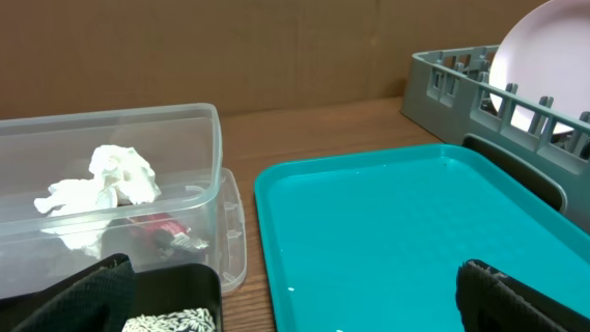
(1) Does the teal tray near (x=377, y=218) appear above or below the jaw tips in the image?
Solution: above
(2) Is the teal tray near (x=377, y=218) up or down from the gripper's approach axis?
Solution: down
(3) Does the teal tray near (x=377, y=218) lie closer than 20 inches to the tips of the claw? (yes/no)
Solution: yes
